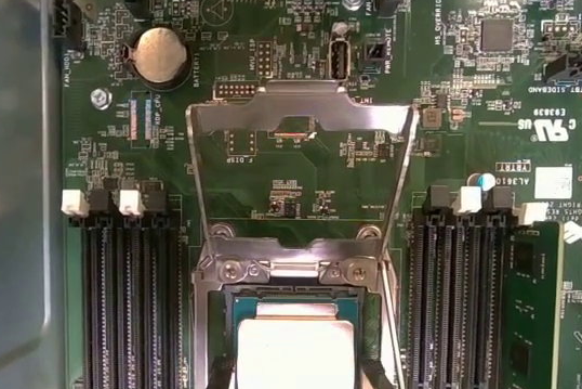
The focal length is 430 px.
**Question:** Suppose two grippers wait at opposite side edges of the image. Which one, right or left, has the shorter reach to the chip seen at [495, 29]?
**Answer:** right

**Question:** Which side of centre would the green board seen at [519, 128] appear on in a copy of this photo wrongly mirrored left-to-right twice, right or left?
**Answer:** right

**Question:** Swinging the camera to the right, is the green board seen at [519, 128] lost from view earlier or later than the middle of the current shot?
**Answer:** later

